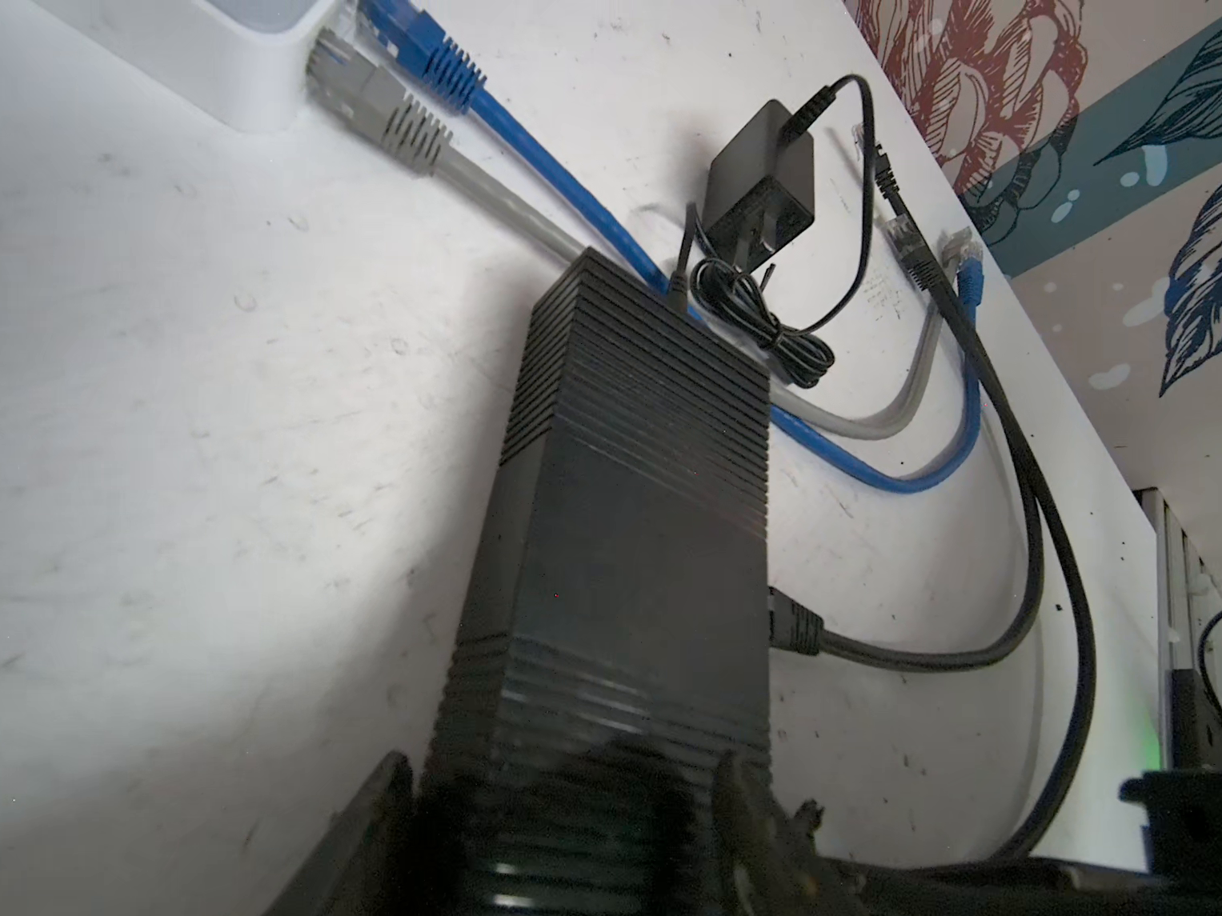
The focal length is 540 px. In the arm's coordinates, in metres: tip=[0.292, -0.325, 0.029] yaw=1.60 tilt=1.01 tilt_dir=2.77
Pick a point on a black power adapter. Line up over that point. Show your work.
Black power adapter: pixel (762, 182)
Spot straight below the gripper: (557, 780)
Gap right in the picture ≈ 0.071 m
Gap up in the picture ≈ 0.165 m
Picture right, in the arm's axes = (cos(yaw), sin(yaw)) = (cos(1.60), sin(1.60)) = (-0.029, 1.000)
Picture up, in the arm's axes = (-sin(yaw), cos(yaw)) = (-1.000, -0.029)
Move = gap right × picture right + gap up × picture up = 0.071 × (-0.029, 1.000) + 0.165 × (-1.000, -0.029) = (-0.167, 0.066) m
Goal = tip + move = (0.292, -0.325) + (-0.167, 0.066) = (0.125, -0.259) m
Distance to move = √((-0.167)² + 0.066²) = 0.180 m
Lined up before the move (within 0.02 m)? 0.180 ≥ 0.02, so no
